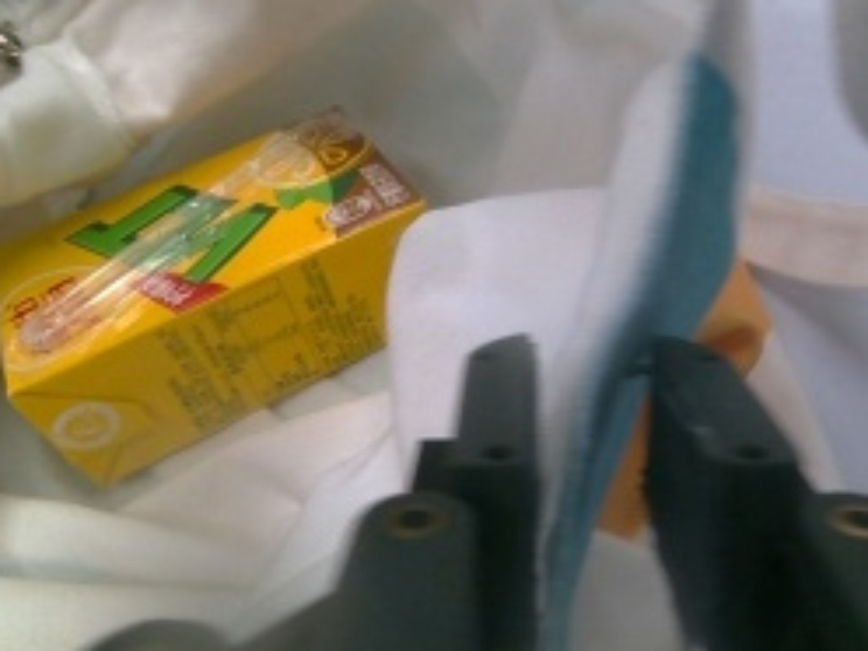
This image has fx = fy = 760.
Give me a length estimate for the juice box. [inches] Roughly is fine. Reply in plain English.
=> Maybe 4 inches.
camera to the juice box distance pls
[inches] Roughly is fine. Reply in plain English.
=> Close to 7 inches.
